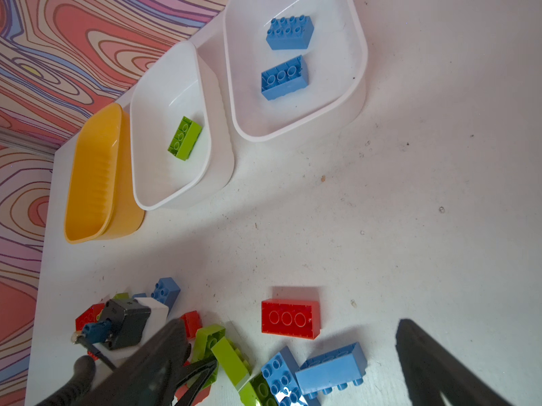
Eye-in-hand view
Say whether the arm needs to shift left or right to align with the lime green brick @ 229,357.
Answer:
left
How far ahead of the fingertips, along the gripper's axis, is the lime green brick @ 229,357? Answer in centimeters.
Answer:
10.2
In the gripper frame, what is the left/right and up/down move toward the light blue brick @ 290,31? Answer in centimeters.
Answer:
0.7 right, 14.3 up
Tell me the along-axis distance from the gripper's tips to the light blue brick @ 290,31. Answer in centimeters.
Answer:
32.2
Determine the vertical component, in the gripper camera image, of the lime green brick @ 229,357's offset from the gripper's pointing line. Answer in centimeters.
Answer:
18.8 down
